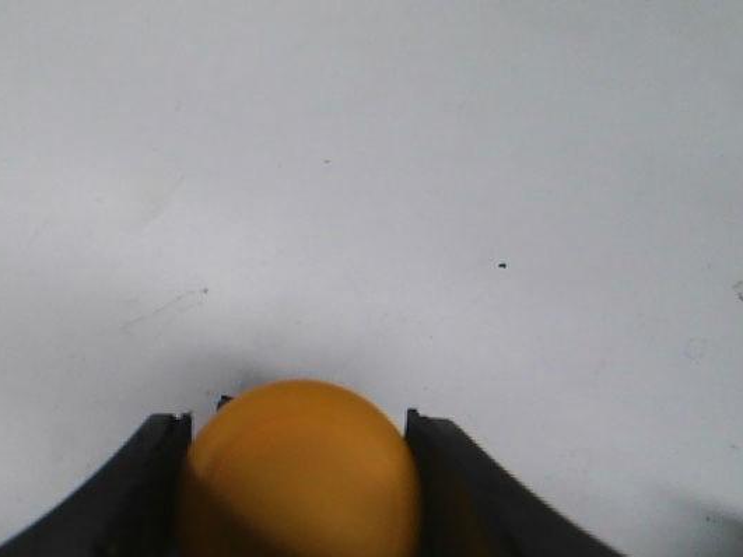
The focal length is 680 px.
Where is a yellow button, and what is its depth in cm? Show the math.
Location: (300, 507)
Edge pixels: (177, 511), (420, 511)
Span in the image = 420 - 177 = 243 px
True span: about 3.8 cm
Depth = focal length * true span / span in the image = 680 * 3.8 / 243 = 10.6 cm
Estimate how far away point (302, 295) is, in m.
0.189
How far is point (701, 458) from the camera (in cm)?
18.8
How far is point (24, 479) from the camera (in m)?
0.178
